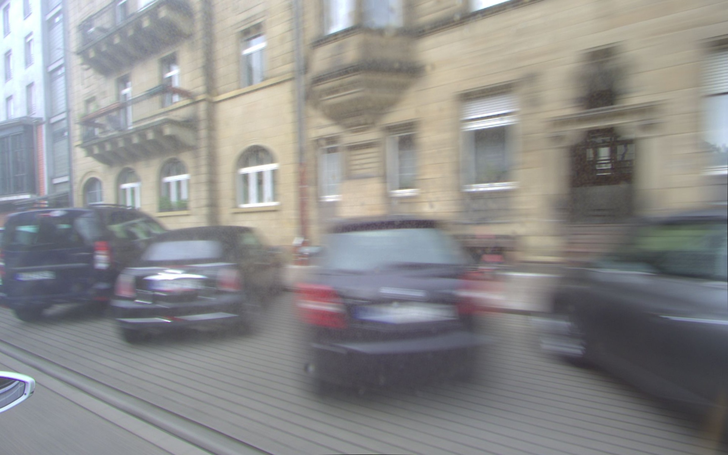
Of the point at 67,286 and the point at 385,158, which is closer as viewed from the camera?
the point at 67,286

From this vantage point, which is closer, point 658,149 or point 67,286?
point 67,286

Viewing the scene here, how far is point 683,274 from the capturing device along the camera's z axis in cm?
273

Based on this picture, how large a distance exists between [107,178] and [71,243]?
1282 centimetres

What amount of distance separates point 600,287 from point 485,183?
6.08 m

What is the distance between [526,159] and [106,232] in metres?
7.82

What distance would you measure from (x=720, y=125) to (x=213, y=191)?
13.0 meters

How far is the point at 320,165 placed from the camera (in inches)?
425

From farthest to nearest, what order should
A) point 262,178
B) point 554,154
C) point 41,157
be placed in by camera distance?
point 41,157
point 262,178
point 554,154

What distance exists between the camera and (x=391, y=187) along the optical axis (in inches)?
376

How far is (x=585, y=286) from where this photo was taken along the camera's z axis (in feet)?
10.5

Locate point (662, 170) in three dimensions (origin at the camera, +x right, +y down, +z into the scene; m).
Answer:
(5.21, -1.07, 6.49)

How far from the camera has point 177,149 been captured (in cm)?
1337

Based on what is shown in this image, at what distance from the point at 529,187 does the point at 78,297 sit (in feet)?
26.9

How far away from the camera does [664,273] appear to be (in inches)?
112

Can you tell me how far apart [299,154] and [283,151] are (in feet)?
2.45

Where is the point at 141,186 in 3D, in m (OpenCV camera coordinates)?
(-8.90, -1.83, 14.89)

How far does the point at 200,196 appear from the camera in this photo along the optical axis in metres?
12.9

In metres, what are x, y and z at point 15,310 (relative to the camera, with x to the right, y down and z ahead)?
(-5.62, 1.17, 5.99)

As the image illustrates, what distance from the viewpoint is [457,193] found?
842 cm

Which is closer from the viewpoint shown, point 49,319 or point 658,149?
point 49,319

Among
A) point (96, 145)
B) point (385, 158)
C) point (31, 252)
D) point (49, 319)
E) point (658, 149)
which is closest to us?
point (31, 252)

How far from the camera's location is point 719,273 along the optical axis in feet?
6.91
